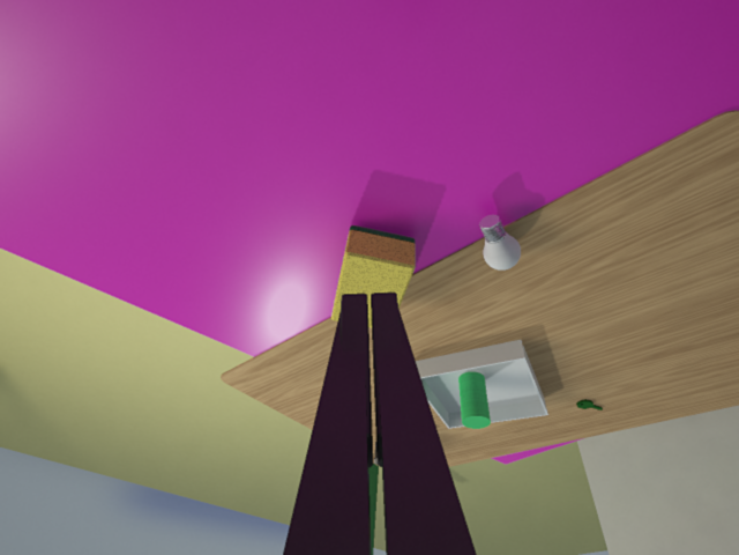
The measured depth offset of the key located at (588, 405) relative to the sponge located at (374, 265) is 19.4 cm.
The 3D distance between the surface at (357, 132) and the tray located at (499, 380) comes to 36.1 cm.
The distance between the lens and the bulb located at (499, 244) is 33.0 cm.
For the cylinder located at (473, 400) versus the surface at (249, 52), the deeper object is the cylinder located at (473, 400).
